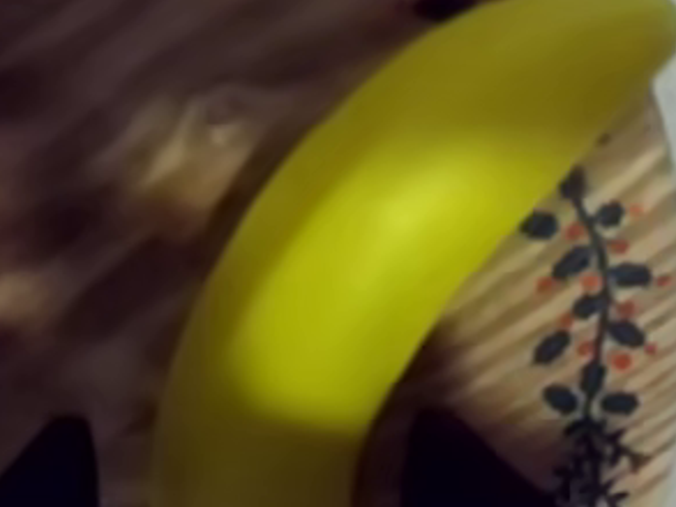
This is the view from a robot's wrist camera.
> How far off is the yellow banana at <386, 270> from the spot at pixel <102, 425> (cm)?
About 7.5 centimeters
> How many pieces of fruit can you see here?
There is one piece of fruit.
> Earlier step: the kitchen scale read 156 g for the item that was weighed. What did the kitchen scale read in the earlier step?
The kitchen scale read 156 g.
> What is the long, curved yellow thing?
A banana
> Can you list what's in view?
Banana, wood-grain surface, leaf-and-berry design, dark gripper tips
